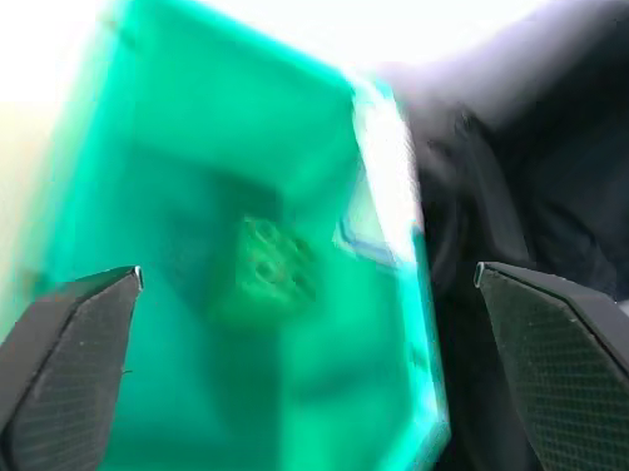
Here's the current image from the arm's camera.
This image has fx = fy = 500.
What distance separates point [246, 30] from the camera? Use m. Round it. 0.20m
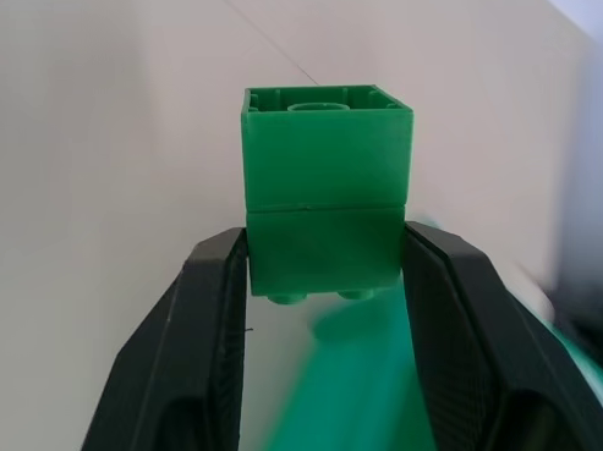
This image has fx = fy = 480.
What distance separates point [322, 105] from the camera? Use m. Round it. 0.10m
